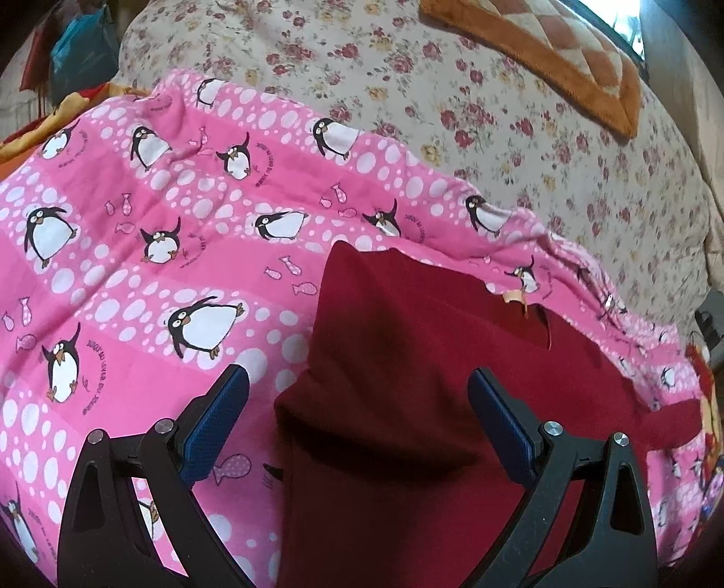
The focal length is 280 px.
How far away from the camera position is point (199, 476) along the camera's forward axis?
6.2 cm

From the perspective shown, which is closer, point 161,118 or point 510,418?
point 510,418

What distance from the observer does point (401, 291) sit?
223mm

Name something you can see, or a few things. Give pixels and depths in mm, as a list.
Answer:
- maroon garment [407, 406]: 150 mm
- pink penguin blanket [135, 281]: 171 mm

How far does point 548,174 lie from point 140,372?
47.9 centimetres

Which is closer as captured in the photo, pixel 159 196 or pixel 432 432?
pixel 432 432

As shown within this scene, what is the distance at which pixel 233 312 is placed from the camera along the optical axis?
0.565 feet

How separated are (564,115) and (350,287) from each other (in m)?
0.406

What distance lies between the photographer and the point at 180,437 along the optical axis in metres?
0.064

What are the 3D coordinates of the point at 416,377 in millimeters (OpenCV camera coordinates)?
(37, 51, 167)

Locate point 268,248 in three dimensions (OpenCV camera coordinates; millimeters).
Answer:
(-79, -43, 236)

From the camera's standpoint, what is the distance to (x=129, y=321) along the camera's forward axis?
0.486ft

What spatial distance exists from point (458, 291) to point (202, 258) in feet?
0.778

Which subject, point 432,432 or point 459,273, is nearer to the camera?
point 432,432

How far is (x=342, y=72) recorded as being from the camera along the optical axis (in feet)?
0.909

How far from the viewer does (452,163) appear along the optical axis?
0.961ft

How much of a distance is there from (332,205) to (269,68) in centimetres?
22.8

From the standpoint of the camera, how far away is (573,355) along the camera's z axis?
0.245 m
